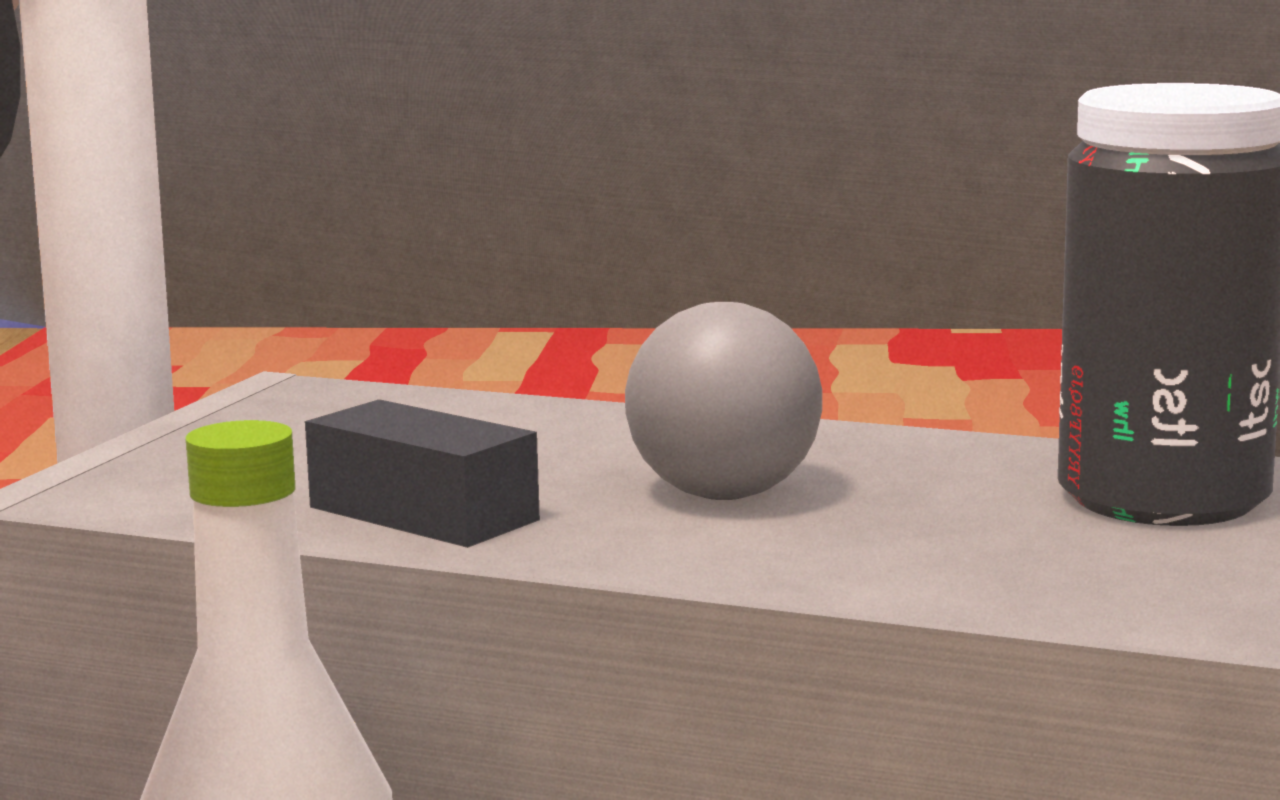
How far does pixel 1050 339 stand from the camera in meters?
2.013

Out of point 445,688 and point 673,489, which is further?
point 673,489

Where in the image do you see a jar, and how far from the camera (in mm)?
(1171, 303), 672 mm

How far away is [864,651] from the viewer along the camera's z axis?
621mm

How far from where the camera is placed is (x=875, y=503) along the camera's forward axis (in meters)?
0.725

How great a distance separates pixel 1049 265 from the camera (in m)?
3.856

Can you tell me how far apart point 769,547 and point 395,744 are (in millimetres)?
135

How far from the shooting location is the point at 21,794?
29.63 inches

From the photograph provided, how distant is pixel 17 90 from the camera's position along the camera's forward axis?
1.845ft

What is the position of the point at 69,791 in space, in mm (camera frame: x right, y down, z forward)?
(-197, 135, 744)

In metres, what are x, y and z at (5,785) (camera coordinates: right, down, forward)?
(-0.222, 0.135, 0.754)

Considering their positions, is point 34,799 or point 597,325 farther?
point 597,325

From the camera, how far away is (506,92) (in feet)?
14.711

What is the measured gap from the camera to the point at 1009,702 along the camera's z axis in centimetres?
60.9

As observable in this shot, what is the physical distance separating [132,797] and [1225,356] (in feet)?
1.282

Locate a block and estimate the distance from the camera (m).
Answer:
[423,471], 0.693 m

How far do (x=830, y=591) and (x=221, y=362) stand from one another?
141.8 cm

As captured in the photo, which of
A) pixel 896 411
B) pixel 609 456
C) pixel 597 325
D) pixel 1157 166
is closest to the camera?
pixel 1157 166

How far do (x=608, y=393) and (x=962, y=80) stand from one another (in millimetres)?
2188
